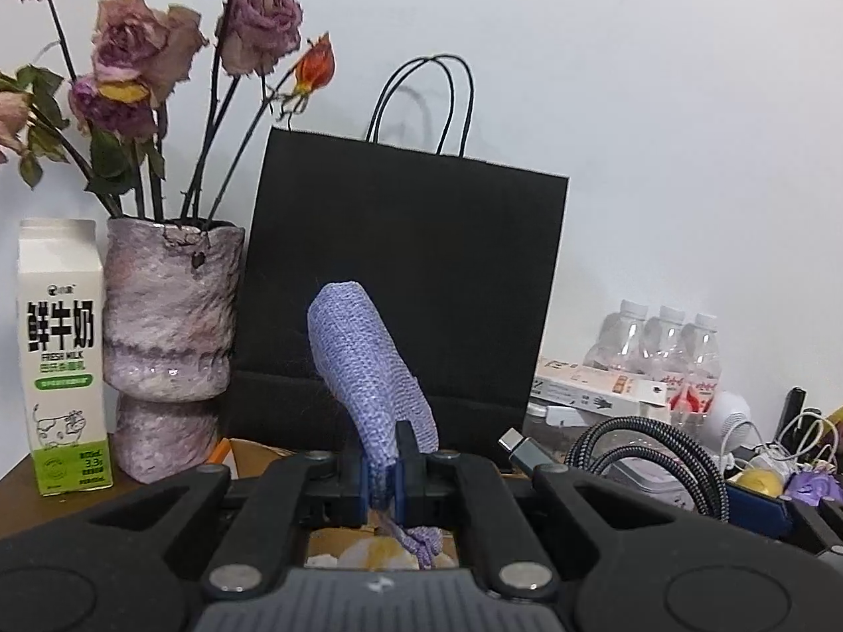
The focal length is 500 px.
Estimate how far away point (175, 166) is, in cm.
46.5
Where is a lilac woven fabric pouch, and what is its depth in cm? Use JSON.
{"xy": [360, 364], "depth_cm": 13.3}
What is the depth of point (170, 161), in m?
0.464
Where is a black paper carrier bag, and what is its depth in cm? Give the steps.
Pixel: (452, 244)
Endpoints: (242, 280), (541, 332)
Size in the image = √((541 − 242)² + (332 − 280)²) = 303 px
Physical size ≈ 24.8 cm
Distance = focal length × physical size / size in the image = 500 × 24.8 / 303 = 40.9 cm
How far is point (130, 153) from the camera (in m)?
0.336
